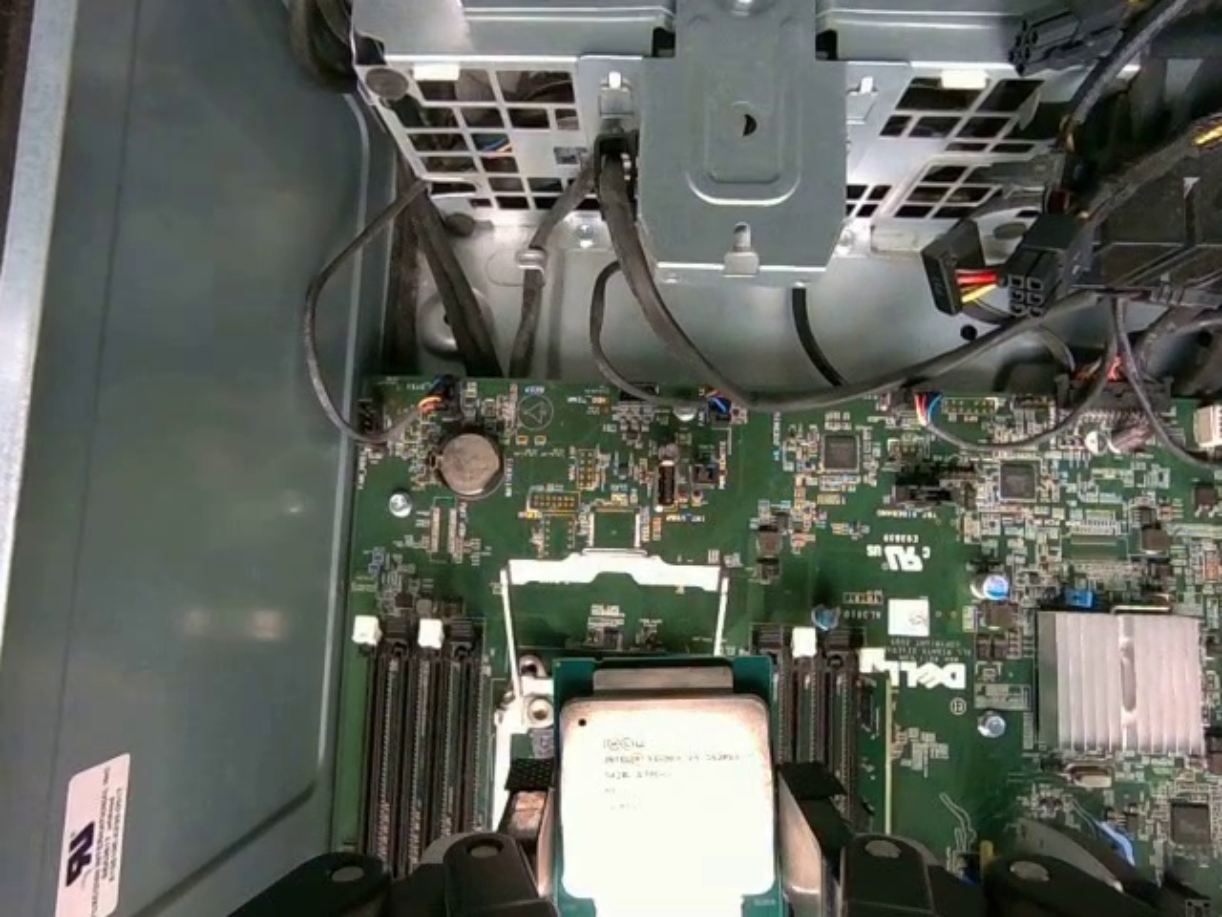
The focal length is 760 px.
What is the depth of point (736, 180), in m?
0.176
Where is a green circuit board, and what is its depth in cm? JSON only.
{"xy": [837, 511], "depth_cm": 24.9}
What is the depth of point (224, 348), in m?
0.179
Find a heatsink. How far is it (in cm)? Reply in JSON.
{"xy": [1121, 692], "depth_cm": 22.9}
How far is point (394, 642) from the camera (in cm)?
23.6
